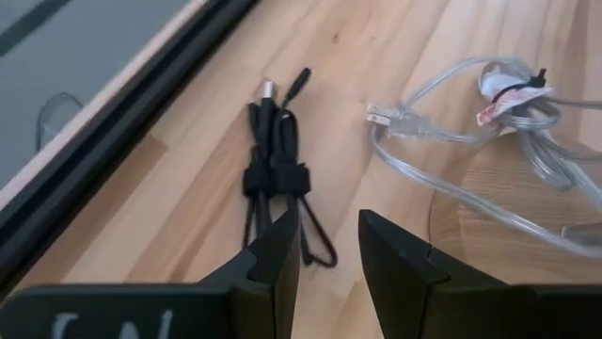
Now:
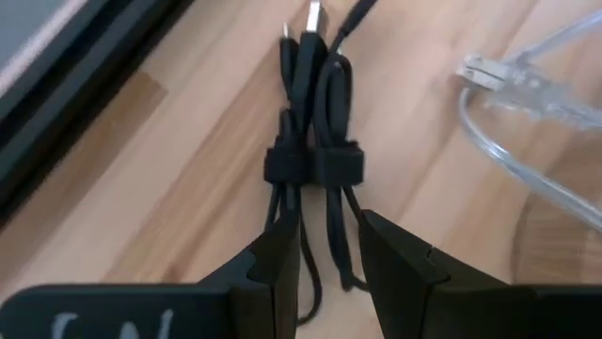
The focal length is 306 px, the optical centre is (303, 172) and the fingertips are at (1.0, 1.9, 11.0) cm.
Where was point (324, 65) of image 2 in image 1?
[276, 117]
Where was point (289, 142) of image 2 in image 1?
[258, 167]
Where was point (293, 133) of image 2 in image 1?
[260, 159]
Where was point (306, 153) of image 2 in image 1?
[270, 174]
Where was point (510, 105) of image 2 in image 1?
[401, 134]
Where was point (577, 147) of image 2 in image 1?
[455, 159]
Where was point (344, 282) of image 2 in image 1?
[305, 259]
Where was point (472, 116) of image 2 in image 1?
[381, 144]
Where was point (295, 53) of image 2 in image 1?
[258, 110]
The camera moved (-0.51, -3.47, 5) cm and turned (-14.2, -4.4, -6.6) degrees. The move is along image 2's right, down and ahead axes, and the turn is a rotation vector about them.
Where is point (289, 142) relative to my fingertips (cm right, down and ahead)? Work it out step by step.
Same point in image 1: (258, 167)
Lens distortion: small
Corrected for the turn = (258, 167) rotated by (14.2, 4.4, 6.6) degrees = (286, 86)
Shift in y = 86 − 142 = -56 px
Pixels from centre = 86 − 172 = -86 px
Depth = (focal length × move down − pixels from centre × move ahead) / shift = (306 × (-3.47) − (-86) × 5) / (-56) = (-1061.82 − (-430)) / (-56) = -631.82 / (-56) = 11.3 cm
Right of the camera = (x − centre x) × depth / focal length = (289 − 303) × 11.3 / 306 = -0.5 cm
Down from the camera = (y − centre y) × depth / focal length = (142 − 172) × 11.3 / 306 = -1.1 cm
From the fingertips = (right, down, depth) − fingertips = (-0.5, -1.1, 11.3) − (1.0, 1.9, 11.0) = (-1.5, -3.0, 0.3) cm
Would the fingertips close on that exact spot? no
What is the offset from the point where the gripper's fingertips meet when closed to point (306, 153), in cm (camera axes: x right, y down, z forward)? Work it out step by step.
Same point in image 1: (270, 174)
Lens distortion: small
Corrected for the turn = (270, 174) rotated by (14.2, 4.4, 6.6) degrees = (297, 94)
Shift in y = 94 − 153 = -59 px
Pixels from centre = 94 − 172 = -78 px
Depth = (focal length × move down − pixels from centre × move ahead) / shift = (306 × (-3.47) − (-78) × 5) / (-59) = (-1061.82 − (-390)) / (-59) = -671.82 / (-59) = 11.4 cm
Right of the camera = (x − centre x) × depth / focal length = (306 − 303) × 11.4 / 306 = 0.1 cm
Down from the camera = (y − centre y) × depth / focal length = (153 − 172) × 11.4 / 306 = -0.7 cm
From the fingertips = (right, down, depth) − fingertips = (0.1, -0.7, 11.4) − (1.0, 1.9, 11.0) = (-0.9, -2.6, 0.4) cm
Would the fingertips close on that exact spot? no
